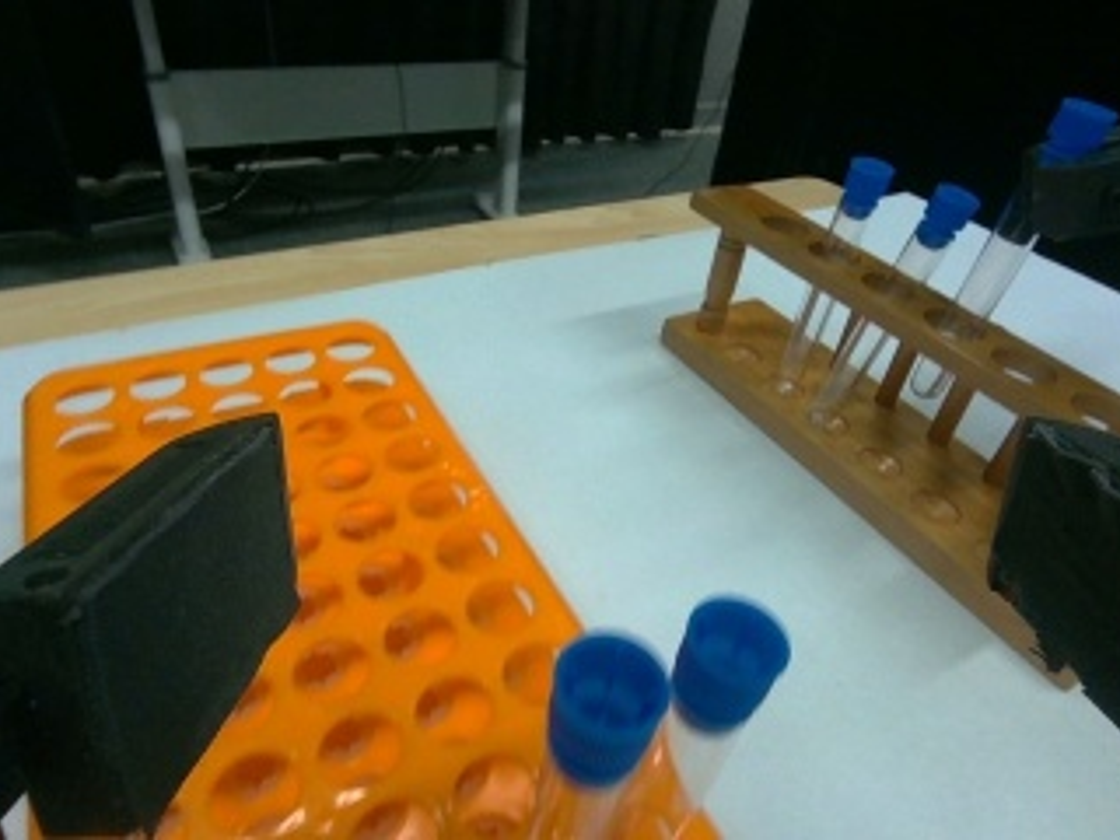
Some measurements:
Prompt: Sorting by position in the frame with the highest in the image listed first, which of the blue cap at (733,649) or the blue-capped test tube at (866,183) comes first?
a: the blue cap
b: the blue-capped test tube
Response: b

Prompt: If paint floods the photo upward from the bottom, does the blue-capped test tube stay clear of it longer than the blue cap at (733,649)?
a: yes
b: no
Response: a

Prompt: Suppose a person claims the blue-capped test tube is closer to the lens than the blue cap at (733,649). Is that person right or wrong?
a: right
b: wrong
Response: b

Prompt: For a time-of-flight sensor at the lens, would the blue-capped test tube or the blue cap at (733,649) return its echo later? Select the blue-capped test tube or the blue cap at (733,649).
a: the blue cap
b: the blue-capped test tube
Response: b

